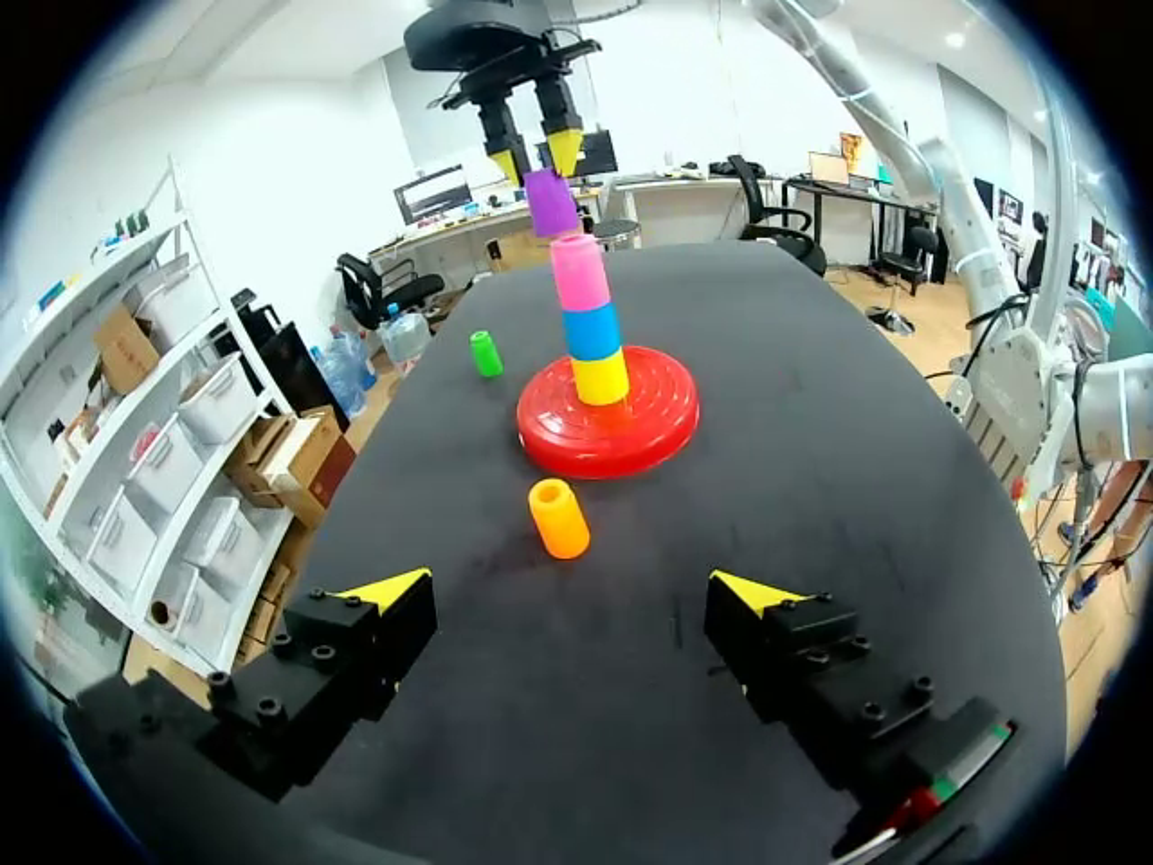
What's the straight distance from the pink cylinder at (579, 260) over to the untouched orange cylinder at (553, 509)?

about 7.1 in

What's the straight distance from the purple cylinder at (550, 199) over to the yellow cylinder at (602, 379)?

about 6.2 in

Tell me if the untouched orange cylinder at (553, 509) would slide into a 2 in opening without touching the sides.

yep

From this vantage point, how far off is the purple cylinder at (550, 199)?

about 9.3 in

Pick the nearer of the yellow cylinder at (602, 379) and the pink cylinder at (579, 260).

the pink cylinder

